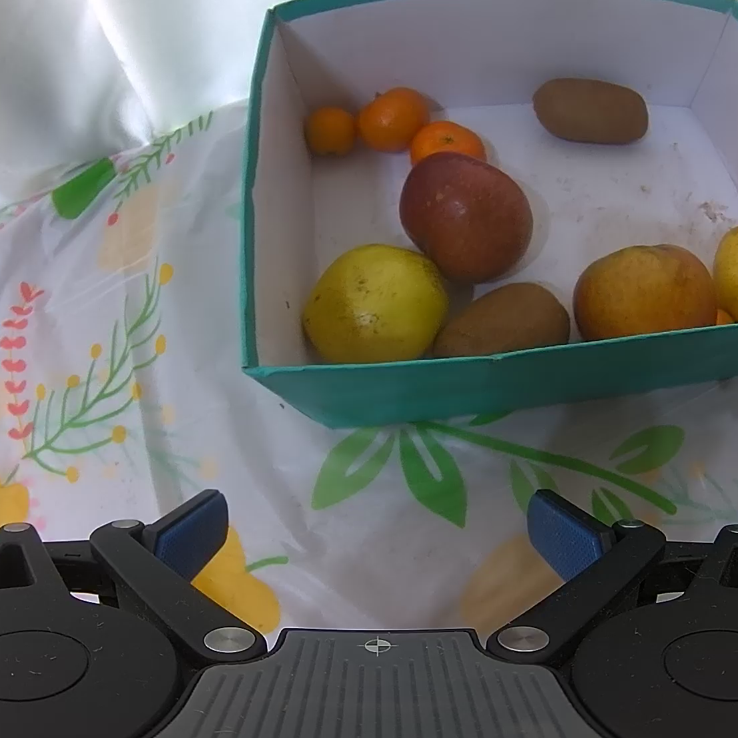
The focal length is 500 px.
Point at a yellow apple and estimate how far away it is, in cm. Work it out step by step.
Location: (375, 305)
Edge pixels: (304, 307), (449, 300)
Size in pixels = sqrt((449 - 304)^2 + (307 - 300)^2) = 145 px
True size: about 6.6 cm
Depth = focal length * true size / size in pixels = 500 * 6.6 / 145 = 22.8 cm
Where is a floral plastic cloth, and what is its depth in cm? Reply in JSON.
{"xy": [74, 368], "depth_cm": 28.9}
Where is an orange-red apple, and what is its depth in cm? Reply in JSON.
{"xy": [645, 292], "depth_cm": 17.9}
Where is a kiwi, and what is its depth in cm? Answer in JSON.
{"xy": [591, 112], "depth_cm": 24.7}
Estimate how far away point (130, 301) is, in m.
0.294
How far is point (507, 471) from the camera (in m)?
0.234
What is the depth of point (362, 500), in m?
0.241
